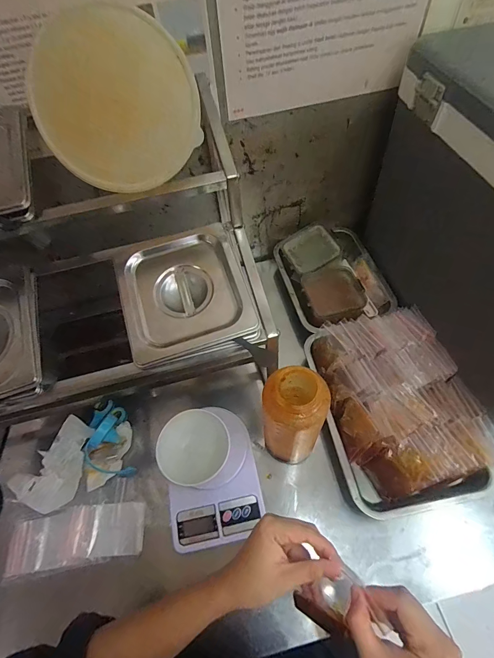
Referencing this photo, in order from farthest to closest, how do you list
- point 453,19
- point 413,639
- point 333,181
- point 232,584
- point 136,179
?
1. point 333,181
2. point 453,19
3. point 136,179
4. point 232,584
5. point 413,639

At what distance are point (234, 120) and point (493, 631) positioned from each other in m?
1.575

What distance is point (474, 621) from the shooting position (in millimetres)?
1062

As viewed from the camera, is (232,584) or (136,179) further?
(136,179)

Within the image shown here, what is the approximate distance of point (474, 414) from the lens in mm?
513

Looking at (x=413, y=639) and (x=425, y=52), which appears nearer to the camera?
(x=413, y=639)

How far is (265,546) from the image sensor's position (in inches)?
12.84

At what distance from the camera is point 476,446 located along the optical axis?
49.3 cm

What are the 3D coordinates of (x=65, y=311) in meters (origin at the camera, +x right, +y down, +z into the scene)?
(-0.381, -0.037, 0.707)

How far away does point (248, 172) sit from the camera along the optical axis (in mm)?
609

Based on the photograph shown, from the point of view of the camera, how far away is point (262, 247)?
76.8 cm

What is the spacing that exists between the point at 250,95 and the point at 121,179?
274 mm

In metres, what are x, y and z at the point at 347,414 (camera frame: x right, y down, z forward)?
(0.158, 0.134, 0.530)

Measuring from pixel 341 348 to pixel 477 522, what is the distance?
0.313m

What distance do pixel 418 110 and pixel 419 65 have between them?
53 mm

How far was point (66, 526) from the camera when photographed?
1.714 ft

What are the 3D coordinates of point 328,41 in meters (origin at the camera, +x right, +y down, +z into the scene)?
(0.115, -0.405, 0.475)

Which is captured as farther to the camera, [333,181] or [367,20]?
[333,181]

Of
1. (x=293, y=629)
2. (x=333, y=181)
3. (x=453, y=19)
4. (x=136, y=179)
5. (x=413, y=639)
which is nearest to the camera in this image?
(x=413, y=639)

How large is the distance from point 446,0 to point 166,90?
437 millimetres

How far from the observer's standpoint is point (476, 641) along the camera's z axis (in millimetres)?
1042

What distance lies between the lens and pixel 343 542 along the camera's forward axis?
1.670ft

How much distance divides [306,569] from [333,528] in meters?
0.236
